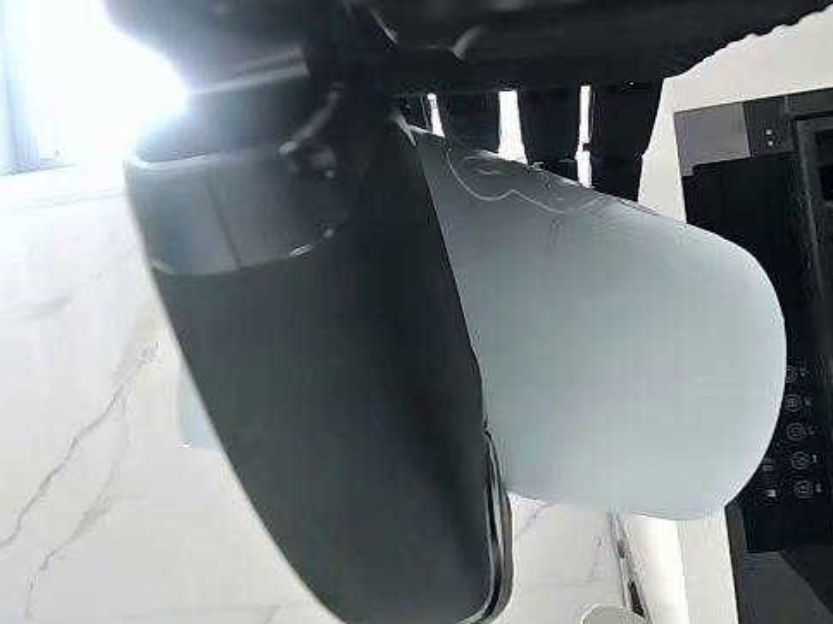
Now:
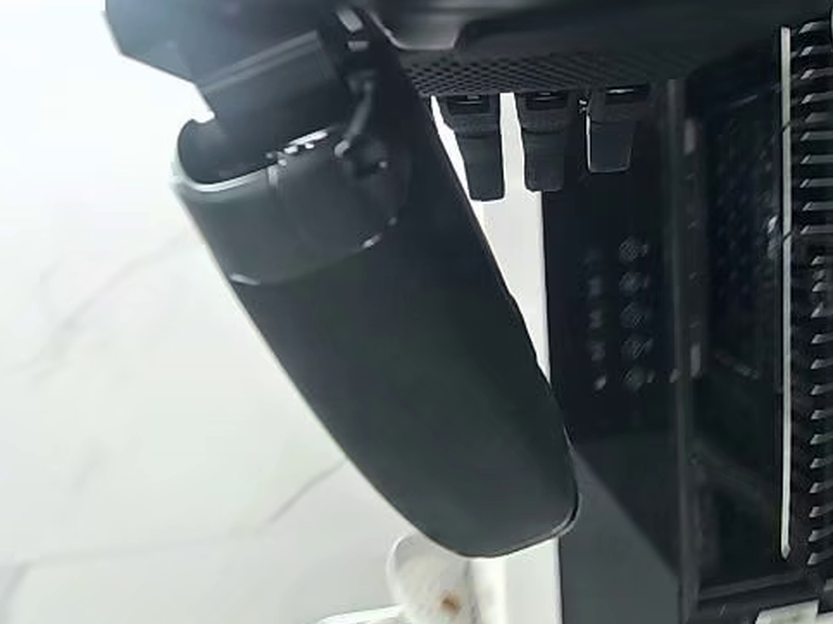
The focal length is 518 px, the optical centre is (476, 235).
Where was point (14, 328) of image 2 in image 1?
hidden
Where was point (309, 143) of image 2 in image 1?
moved
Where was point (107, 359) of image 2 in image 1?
hidden
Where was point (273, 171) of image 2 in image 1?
moved
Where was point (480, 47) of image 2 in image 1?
on the gripper
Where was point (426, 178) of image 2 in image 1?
on the gripper
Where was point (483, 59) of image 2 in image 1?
on the gripper
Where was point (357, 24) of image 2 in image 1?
on the gripper
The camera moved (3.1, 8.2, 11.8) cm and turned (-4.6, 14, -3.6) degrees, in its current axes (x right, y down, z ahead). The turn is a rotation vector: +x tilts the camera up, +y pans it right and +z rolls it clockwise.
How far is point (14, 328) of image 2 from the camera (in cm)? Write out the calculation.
Same point in image 1: hidden, so can't triangulate
Estimated depth ~ 70.9 cm
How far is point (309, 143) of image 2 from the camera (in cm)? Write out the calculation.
Same point in image 1: it moved, so can't triangulate
Estimated depth ~ 5.8 cm
